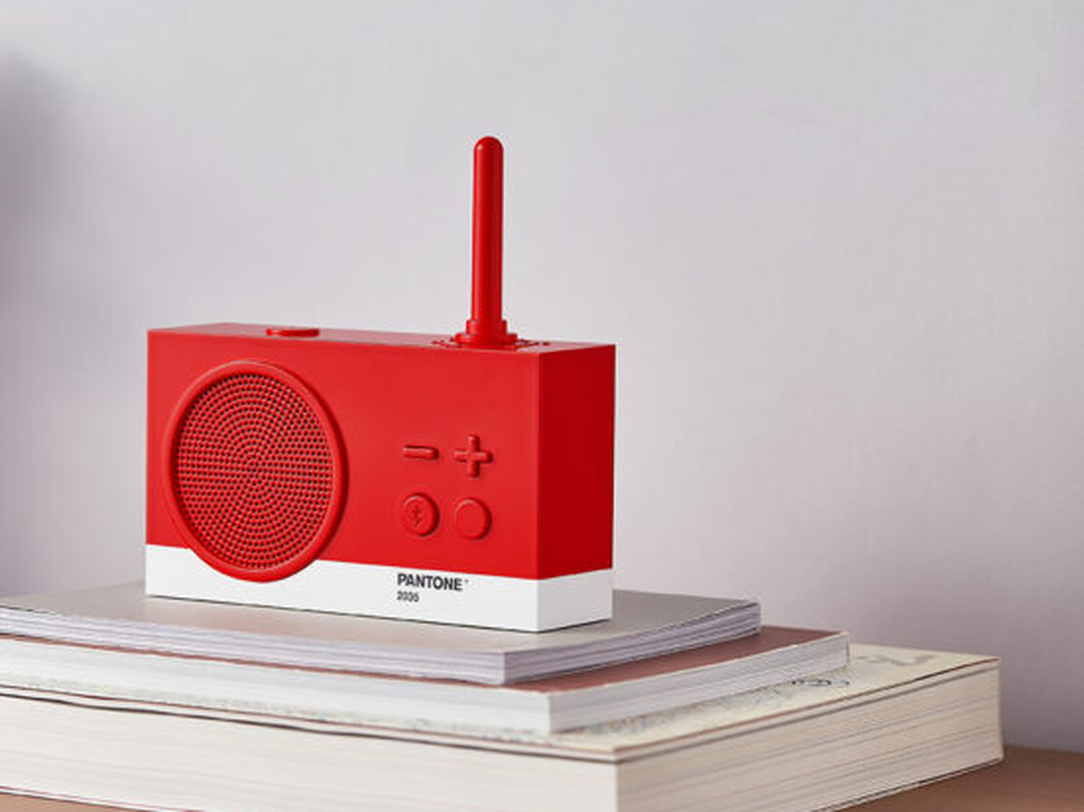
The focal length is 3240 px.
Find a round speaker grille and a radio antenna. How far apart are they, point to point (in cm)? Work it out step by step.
Round speaker grille: pixel (254, 470), depth ~ 94.1 cm
Radio antenna: pixel (486, 254), depth ~ 92.2 cm
Offset in the image plane ~ 9.1 cm
Depth offset = 94.1 - 92.2 = 1.9 cm
Total distance = sqrt(offset in the image plane**2 + depth offset**2) = sqrt(9.1**2 + 1.9**2) = 9.3 cm
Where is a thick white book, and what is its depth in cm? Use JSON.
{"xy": [410, 769], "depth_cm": 84.0}
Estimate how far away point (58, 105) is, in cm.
119.2
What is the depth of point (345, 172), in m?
1.120
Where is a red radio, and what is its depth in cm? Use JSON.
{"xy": [386, 464], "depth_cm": 91.3}
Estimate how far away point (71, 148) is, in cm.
119.0
